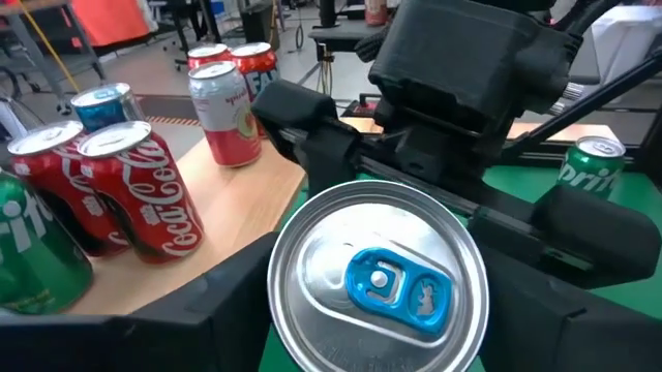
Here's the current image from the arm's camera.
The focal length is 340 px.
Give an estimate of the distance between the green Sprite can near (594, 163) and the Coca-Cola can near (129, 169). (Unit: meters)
0.53 meters

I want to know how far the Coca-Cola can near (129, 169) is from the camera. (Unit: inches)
10 inches

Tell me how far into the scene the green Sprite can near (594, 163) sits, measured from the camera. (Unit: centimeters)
43 centimeters

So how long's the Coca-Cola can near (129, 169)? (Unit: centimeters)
13 centimeters

